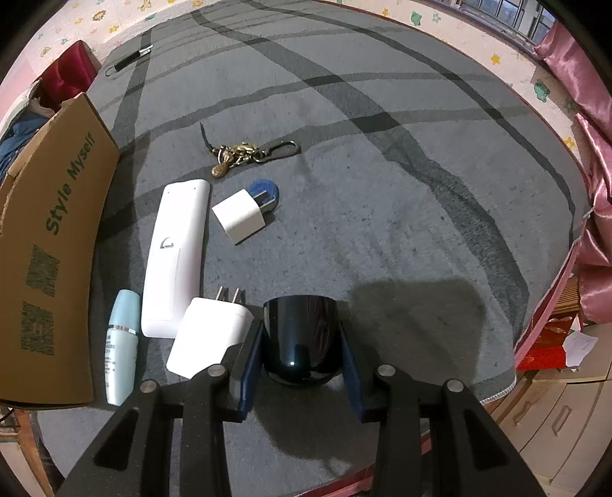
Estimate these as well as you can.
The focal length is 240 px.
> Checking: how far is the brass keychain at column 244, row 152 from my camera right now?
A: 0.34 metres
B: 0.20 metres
B
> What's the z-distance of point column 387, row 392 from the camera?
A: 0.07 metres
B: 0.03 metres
A
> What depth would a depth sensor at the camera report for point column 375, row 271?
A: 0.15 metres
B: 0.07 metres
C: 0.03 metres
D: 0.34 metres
A
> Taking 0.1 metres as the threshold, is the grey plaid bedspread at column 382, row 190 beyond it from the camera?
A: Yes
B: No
A
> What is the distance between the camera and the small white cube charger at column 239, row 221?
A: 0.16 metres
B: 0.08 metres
A
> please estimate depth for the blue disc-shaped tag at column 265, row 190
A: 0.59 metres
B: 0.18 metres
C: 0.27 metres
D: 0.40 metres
B
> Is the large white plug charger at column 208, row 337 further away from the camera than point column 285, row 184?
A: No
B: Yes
A
